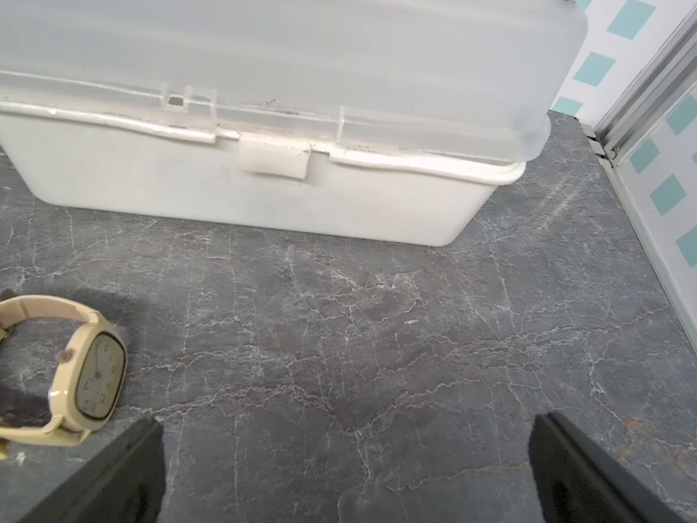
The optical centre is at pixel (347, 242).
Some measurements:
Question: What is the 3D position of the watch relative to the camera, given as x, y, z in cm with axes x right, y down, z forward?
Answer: (-9.4, 4.8, 13.9)

